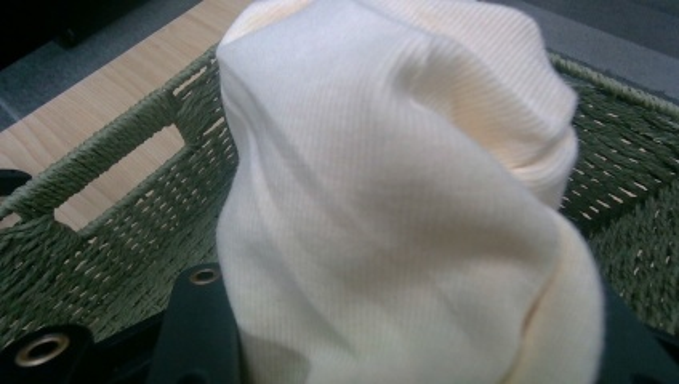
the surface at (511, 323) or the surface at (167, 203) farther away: The surface at (167, 203)
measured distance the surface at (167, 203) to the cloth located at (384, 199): 22 centimeters
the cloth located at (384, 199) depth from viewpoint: 6 centimeters
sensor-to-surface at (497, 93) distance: 6 centimeters
